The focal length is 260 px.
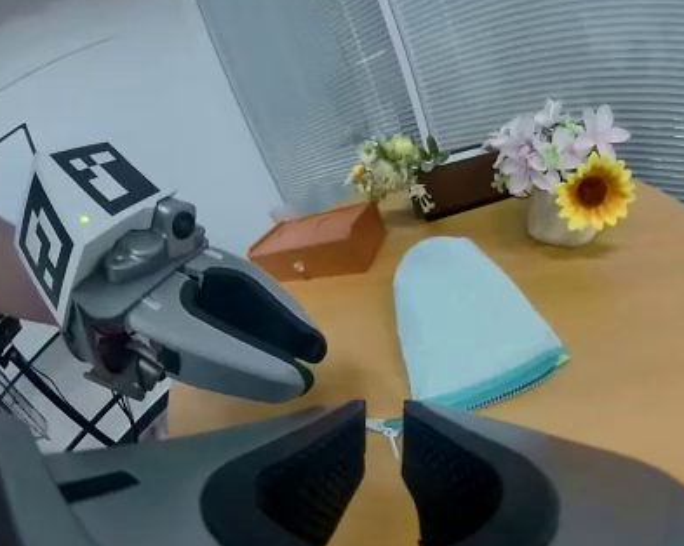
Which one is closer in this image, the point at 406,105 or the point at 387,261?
the point at 387,261

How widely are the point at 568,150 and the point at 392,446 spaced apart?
363 millimetres

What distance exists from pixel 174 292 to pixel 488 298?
0.26m

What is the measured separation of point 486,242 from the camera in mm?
376

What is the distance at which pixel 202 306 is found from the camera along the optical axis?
0.588 feet

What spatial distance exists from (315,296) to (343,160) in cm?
93.7

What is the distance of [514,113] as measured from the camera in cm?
60.4

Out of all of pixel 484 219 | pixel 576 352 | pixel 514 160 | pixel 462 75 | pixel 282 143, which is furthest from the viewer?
pixel 282 143

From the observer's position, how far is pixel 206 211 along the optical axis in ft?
5.17

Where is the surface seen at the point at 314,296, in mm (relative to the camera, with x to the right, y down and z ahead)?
(-48, 40, 448)

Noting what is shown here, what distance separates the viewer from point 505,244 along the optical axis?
0.35m

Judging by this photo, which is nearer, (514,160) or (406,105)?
(514,160)

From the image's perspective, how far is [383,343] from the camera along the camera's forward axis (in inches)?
11.66

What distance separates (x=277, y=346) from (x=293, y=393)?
0.164 ft

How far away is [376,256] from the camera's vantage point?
18.70 inches

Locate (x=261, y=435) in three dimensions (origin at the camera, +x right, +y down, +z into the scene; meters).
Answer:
(-0.025, 0.047, 0.071)

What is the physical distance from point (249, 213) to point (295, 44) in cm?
104.3

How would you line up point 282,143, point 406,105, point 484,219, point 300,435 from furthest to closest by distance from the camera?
point 282,143
point 406,105
point 484,219
point 300,435

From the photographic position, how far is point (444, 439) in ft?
0.23

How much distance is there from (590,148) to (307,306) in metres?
0.45

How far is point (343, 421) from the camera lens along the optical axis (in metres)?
0.09

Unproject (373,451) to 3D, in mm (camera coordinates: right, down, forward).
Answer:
(22, 151, 196)

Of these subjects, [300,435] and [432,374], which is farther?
[432,374]
